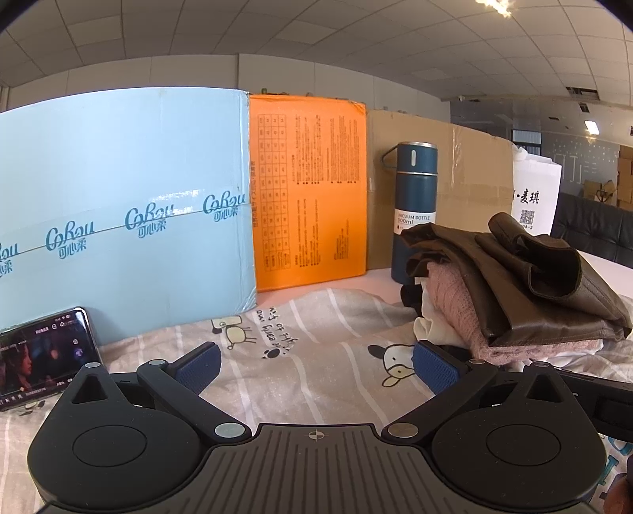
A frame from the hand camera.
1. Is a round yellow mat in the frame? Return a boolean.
false
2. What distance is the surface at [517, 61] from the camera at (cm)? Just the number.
240.9
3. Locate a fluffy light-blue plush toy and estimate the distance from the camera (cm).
no fluffy light-blue plush toy in view
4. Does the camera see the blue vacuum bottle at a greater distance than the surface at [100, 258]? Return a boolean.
true
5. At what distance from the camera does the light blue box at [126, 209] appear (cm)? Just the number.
23.8
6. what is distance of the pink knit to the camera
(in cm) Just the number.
23.8
